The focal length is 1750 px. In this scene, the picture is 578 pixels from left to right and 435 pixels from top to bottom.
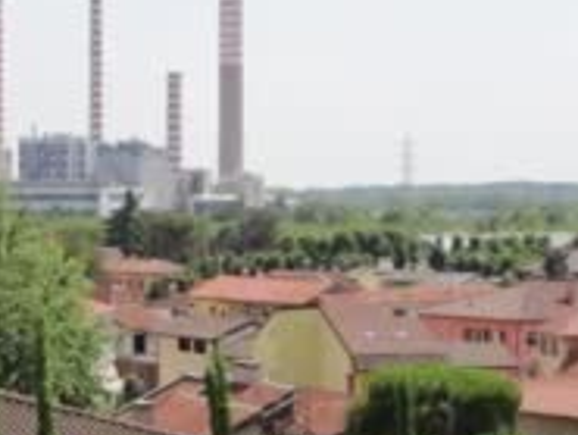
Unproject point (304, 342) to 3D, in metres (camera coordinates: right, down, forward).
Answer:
(0.56, 4.69, 66.24)

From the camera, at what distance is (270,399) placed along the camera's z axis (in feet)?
188

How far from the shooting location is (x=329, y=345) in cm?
6504

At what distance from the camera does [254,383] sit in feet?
216

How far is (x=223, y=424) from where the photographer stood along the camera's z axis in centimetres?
1623

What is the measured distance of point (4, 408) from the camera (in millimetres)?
21952

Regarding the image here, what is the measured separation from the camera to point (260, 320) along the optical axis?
7893 centimetres

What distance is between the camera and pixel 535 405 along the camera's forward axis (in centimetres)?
5638

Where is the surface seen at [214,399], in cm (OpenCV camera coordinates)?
(-69, 167, 1618)

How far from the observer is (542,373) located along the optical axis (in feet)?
237

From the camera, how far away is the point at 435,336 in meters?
72.4
